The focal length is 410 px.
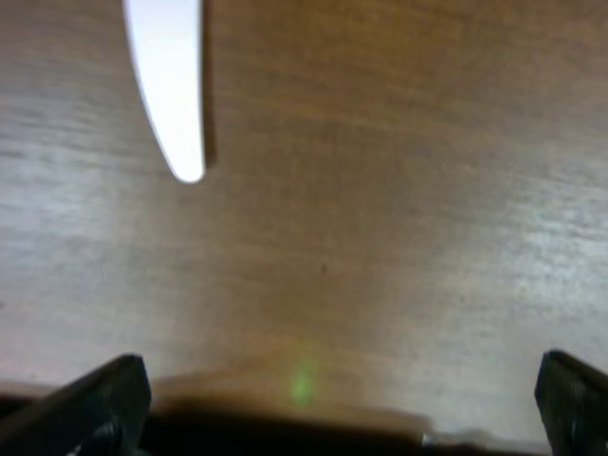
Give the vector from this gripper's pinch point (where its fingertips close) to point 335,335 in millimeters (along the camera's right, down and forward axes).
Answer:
(7, 21, 116)

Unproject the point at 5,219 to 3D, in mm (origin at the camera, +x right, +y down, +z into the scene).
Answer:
(-127, -3, 188)

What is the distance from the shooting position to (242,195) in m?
0.169

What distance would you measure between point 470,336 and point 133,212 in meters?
0.169

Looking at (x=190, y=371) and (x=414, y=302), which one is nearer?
(x=414, y=302)

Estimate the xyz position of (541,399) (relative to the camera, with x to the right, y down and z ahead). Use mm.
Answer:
(55, 40, 90)

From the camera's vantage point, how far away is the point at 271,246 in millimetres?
182

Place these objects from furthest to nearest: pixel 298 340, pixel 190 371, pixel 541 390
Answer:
1. pixel 190 371
2. pixel 298 340
3. pixel 541 390

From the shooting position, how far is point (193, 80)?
0.142 metres

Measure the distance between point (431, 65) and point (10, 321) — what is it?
0.780 ft

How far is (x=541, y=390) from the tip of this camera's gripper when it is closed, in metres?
0.047

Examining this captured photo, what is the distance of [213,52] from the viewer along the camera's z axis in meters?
0.139

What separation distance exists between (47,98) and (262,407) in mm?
195

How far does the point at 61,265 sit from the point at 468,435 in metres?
0.251

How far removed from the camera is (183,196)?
17.2 cm

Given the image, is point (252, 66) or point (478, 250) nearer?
point (252, 66)

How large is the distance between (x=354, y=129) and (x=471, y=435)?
218 millimetres

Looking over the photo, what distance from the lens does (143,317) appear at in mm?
216

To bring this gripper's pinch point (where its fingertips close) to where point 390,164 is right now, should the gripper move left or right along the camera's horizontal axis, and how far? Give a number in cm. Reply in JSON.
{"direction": "right", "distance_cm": 2.4}

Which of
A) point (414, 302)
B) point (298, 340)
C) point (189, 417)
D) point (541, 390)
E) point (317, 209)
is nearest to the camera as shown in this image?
point (541, 390)

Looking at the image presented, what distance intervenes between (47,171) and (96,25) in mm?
64

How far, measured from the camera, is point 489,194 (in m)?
0.156

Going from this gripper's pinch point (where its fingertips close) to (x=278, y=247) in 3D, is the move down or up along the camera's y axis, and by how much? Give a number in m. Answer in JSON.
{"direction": "up", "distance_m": 0.025}

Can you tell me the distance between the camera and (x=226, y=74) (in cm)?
14.2

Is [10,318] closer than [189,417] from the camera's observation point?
Yes

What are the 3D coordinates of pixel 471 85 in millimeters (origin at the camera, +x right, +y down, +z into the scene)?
(57, -48, 134)

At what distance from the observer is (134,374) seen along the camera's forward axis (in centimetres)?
9.5
